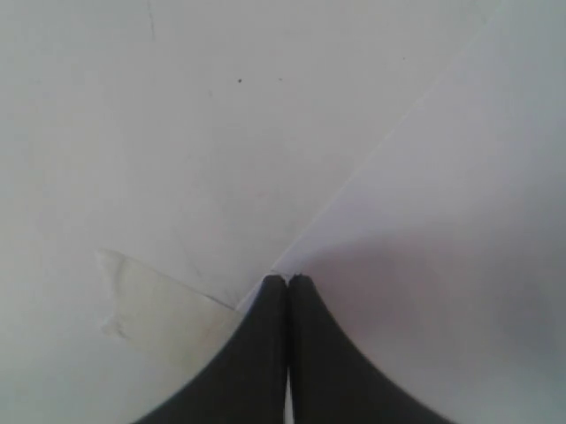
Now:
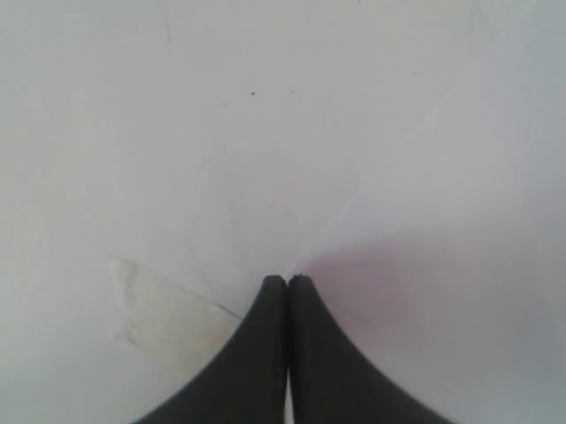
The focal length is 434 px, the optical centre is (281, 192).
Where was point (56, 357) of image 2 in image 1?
[43, 351]
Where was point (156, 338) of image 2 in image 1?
[146, 331]
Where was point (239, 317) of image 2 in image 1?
[230, 308]
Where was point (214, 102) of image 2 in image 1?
[201, 91]
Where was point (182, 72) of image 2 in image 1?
[168, 61]
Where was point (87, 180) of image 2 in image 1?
[73, 172]
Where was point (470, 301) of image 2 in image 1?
[463, 288]
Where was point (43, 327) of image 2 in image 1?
[30, 321]
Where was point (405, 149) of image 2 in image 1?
[396, 137]
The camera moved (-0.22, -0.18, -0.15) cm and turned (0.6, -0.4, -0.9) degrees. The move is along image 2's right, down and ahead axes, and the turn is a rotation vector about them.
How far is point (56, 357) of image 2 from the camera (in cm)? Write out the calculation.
In image 1: (43, 351)
Lens distortion: small
Without the rotation = (43, 351) rotated by (-0.6, 0.4, 0.9) degrees = (44, 352)
Shift in x = 44 - 56 = -12 px
Pixels from centre = 44 - 281 = -237 px
Depth = (focal length * move right - pixels from centre * move ahead) / shift = (434 * (-0.22) - (-237) * (-0.15)) / (-12) = (-95.48 - 35.55) / (-12) = -131.03 / (-12) = 10.9 cm
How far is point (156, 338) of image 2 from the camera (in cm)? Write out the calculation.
In image 1: (146, 331)
Lens distortion: small
Without the rotation = (146, 331) rotated by (-0.6, 0.4, 0.9) degrees = (147, 334)
Shift in x = 147 - 156 = -9 px, too small to triangulate
Depth ~ 11.7 cm
